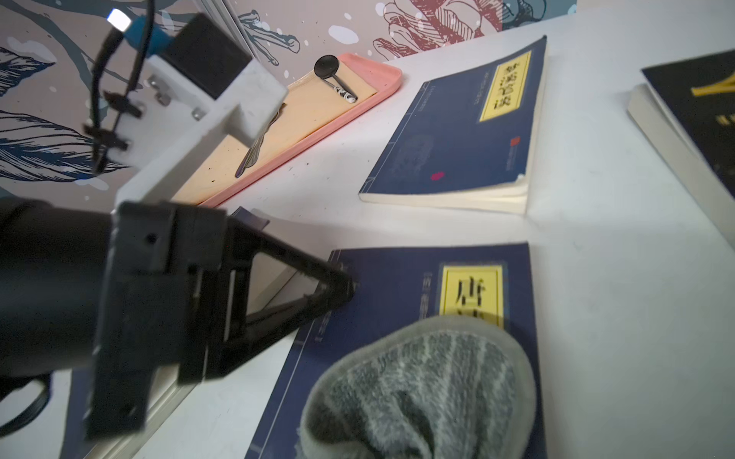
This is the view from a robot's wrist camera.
(1) the depth at the surface at 502,243?
Solution: 12.8 cm
(2) Tell me which of the surface at 567,255 and the surface at 440,246 sits nearer to the lens.
Solution: the surface at 567,255
(3) Does the surface at 555,316 lie farther from the camera than the surface at 561,78? Yes or no?
Solution: no
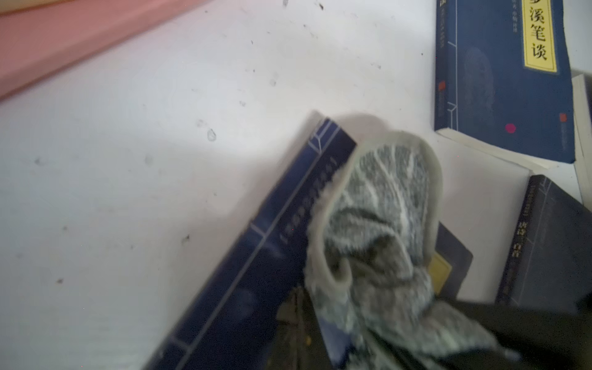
(4) the depth at the surface at 83,195?
Solution: 8.3 cm
(5) Tell me which of the surface at 155,284 and the surface at 327,93 sits nearer to the lens.
Solution: the surface at 155,284
(6) Does the surface at 346,89 lie farther from the camera than the surface at 458,78? Yes or no?
Solution: no
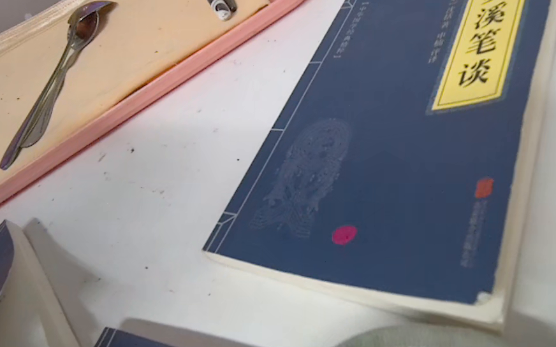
(7) the depth at the surface at 101,329?
Solution: 18.8 cm
(8) Tell me which of the surface at 532,111 and the surface at 266,108 sits nearer to the lens.
Solution: the surface at 532,111
(9) Does the surface at 46,163 lie farther from the camera than the surface at 301,305? Yes or no?
Solution: yes
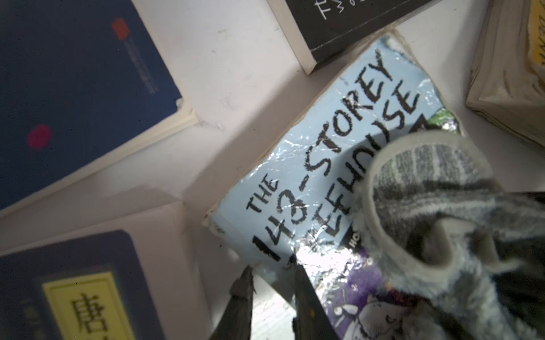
(10) the depth at the surface at 146,208?
Solution: 9.9 cm
(11) Tell me which of the surface at 307,255 and the surface at 494,57 sits nearer to the lens.
Solution: the surface at 307,255
(12) Does the surface at 477,30 lie farther from the camera than the surface at 367,80? Yes or no?
Solution: yes
